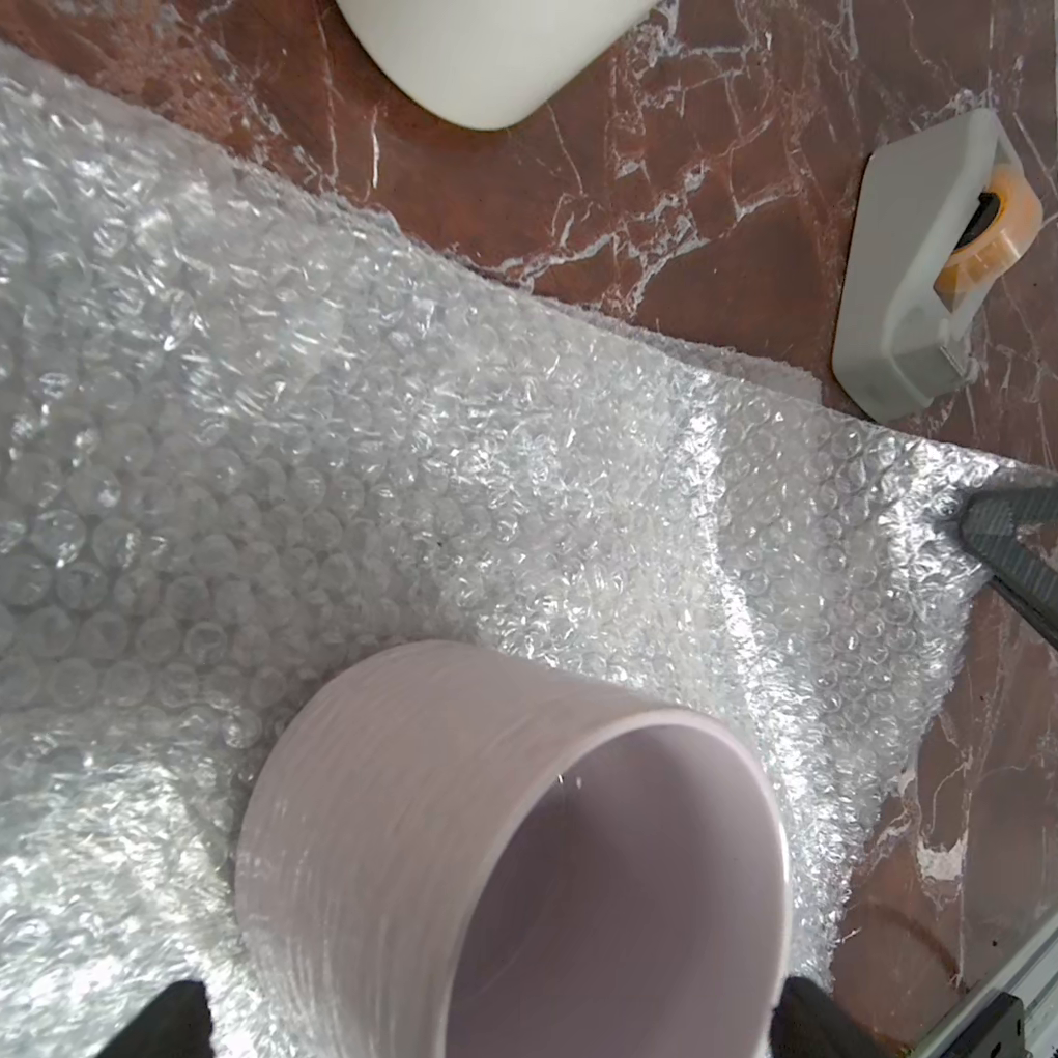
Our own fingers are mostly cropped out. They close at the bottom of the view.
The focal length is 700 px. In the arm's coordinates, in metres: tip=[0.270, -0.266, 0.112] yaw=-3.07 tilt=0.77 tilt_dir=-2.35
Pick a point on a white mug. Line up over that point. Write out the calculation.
White mug: at (476, 58)
Where the gripper would land: (447, 979)
Gap right in the picture ≈ 0.044 m
Gap up in the picture ≈ 0.183 m
Picture right, in the arm's axes = (cos(yaw), sin(yaw)) = (cos(-3.07), sin(-3.07)) = (-0.997, -0.072)
Picture up, in the arm's axes = (-sin(yaw), cos(yaw)) = (0.072, -0.997)
Move = gap right × picture right + gap up × picture up = 0.044 × (-0.997, -0.072) + 0.183 × (0.072, -0.997) = (-0.031, -0.186) m
Target = tip + move = (0.270, -0.266) + (-0.031, -0.186) = (0.239, -0.452) m
Length of the move = √((-0.031)² + (-0.186)²) = 0.189 m
Lined up to begin with (within 0.02 m)? 0.189 ≥ 0.02, so no
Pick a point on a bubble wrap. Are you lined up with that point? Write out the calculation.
Bubble wrap: at (5, 437)
Where the gripper would land: (447, 979)
Gap right in the picture ≈ -0.052 m
Gap up in the picture ≈ 0.087 m
Picture right, in the arm's axes = (cos(yaw), sin(yaw)) = (cos(-3.07), sin(-3.07)) = (-0.997, -0.072)
Picture up, in the arm's axes = (-sin(yaw), cos(yaw)) = (0.072, -0.997)
Move = gap right × picture right + gap up × picture up = -0.052 × (-0.997, -0.072) + 0.087 × (0.072, -0.997) = (0.058, -0.083) m
Target = tip + move = (0.270, -0.266) + (0.058, -0.083) = (0.328, -0.349) m
Length of the move = √(0.058² + (-0.083)²) = 0.101 m
Lined up (within 0.02 m)? 0.101 ≥ 0.02, so no
